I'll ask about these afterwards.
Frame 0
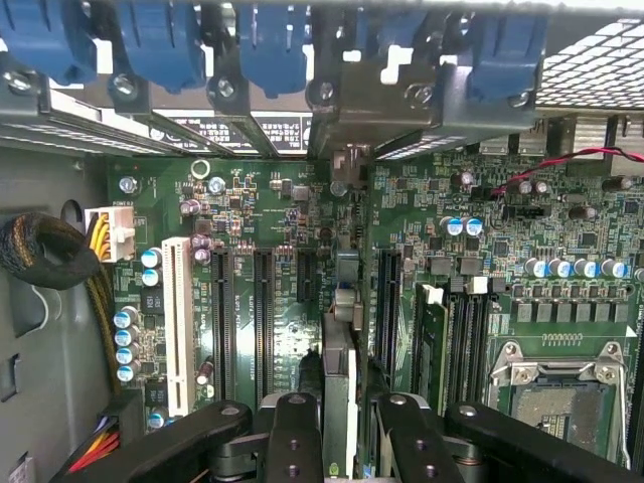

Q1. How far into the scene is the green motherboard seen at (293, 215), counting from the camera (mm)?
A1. 194

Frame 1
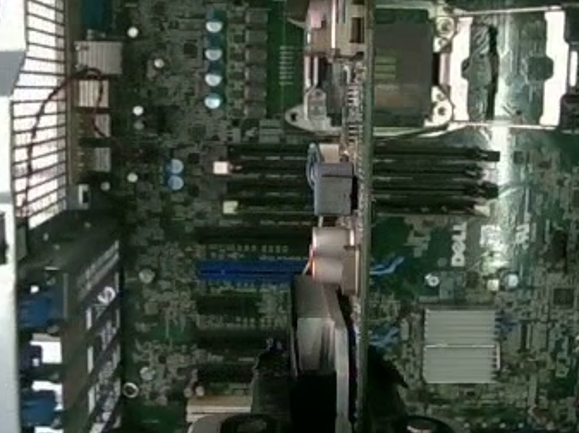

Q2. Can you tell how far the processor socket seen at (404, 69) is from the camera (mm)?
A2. 372

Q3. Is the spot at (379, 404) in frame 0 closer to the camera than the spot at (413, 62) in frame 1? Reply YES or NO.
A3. YES

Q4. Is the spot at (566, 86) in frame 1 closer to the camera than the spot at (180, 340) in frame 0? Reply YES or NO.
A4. NO

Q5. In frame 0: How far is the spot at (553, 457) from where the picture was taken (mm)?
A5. 81

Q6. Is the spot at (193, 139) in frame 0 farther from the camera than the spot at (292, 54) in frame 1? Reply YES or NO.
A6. NO

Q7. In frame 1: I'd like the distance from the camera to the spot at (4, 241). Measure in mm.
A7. 235

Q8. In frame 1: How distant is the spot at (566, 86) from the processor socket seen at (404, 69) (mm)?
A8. 87

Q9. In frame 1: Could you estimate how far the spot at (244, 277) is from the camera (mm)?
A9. 393

